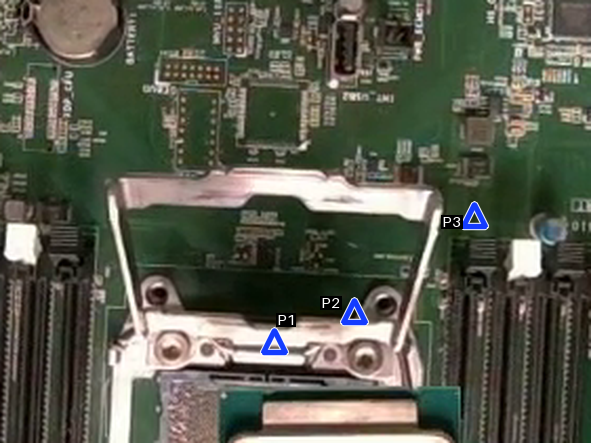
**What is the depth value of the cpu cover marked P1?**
0.200 m

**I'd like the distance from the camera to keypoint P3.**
0.208 m

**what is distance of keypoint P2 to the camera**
0.208 m

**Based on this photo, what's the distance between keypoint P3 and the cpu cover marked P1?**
0.058 m

